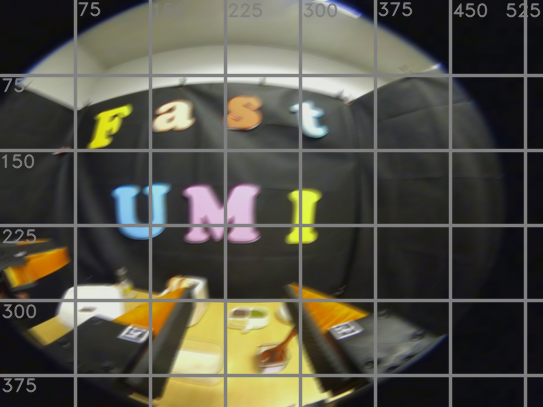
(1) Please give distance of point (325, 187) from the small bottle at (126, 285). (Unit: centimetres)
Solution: 114.6
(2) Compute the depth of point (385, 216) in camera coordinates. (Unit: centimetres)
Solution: 81.3
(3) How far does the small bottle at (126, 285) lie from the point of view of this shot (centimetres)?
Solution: 53.1
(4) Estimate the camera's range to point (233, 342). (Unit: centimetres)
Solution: 42.4
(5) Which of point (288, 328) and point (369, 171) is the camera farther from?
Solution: point (369, 171)
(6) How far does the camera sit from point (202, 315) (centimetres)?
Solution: 56.5
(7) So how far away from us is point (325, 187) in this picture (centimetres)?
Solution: 95.1
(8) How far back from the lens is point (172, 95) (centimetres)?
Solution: 80.4
